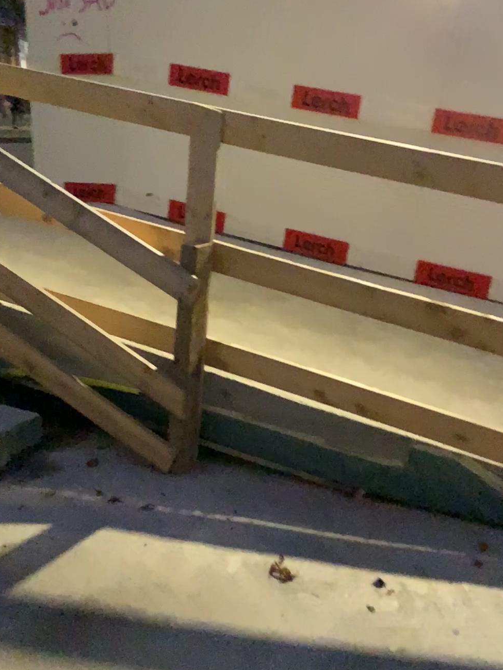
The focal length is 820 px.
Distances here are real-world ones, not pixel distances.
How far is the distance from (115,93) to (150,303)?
1.16 meters

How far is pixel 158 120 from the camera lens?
3.30m

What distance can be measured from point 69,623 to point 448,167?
6.41ft

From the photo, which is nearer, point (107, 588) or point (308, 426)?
point (107, 588)

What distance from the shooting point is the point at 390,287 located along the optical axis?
309 cm

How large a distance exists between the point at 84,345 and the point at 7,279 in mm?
513

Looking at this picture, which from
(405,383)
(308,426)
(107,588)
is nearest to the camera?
(107,588)

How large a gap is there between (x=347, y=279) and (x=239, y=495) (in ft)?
3.19

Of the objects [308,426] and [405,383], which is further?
[405,383]

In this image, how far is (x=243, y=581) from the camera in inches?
108

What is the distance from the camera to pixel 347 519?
10.2 ft

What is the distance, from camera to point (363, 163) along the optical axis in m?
3.02

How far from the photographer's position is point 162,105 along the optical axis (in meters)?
3.29

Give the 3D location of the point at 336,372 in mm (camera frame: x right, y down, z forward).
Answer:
(393, 174, 3786)

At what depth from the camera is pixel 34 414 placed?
3.97 meters

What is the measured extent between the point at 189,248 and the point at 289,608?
1.50 metres

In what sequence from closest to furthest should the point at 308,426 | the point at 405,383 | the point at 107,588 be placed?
1. the point at 107,588
2. the point at 308,426
3. the point at 405,383

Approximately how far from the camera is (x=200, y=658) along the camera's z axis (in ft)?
7.70

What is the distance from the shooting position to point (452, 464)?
3.14m

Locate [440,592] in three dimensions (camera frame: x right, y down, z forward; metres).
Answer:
(0.62, 0.85, 2.67)

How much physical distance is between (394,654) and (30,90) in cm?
266

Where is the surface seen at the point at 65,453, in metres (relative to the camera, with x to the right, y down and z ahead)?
(-0.85, 0.54, 3.75)
